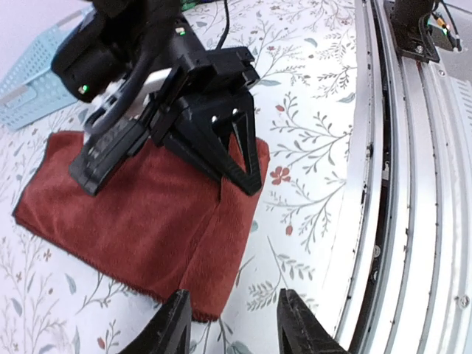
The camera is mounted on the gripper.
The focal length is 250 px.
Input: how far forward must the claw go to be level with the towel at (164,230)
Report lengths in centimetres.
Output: 10.1
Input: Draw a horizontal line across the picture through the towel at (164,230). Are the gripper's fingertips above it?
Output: no
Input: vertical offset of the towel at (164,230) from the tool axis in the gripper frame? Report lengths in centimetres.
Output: down 4.4
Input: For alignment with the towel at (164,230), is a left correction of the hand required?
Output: yes
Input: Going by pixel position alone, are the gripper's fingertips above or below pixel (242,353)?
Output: above
